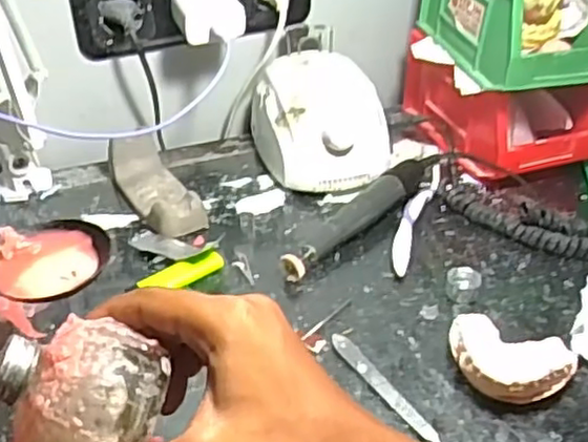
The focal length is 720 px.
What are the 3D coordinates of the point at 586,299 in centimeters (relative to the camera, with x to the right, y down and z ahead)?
(20.4, 5.6, 50.9)

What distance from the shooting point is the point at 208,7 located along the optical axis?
0.619 metres

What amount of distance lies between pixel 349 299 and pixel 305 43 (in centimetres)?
29.4

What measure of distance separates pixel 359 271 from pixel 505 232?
12.5 cm

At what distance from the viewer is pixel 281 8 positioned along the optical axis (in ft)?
2.150

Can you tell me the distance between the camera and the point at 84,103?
2.236ft

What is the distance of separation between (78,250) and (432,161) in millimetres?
346

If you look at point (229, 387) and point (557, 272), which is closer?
point (229, 387)

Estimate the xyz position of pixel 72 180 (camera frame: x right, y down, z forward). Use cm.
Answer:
(-20.5, -3.8, 65.5)

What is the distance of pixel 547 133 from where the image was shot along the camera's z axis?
65.9 centimetres

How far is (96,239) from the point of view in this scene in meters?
0.416

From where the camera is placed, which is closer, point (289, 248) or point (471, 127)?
point (289, 248)

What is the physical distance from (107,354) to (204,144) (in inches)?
16.75

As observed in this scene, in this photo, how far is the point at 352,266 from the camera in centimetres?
56.0

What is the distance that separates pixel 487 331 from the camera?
0.479 metres

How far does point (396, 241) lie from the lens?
0.571 m

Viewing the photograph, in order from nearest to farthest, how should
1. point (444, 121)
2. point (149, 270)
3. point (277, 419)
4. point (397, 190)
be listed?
point (277, 419) → point (149, 270) → point (397, 190) → point (444, 121)

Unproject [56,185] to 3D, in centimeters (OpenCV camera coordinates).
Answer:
(-21.6, -3.2, 64.2)

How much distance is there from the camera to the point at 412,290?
537 millimetres

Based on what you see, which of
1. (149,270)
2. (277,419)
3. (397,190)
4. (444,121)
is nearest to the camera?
(277,419)

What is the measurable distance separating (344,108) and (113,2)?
0.219 metres

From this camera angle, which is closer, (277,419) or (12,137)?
(277,419)

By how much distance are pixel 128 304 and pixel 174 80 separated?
40.5 cm
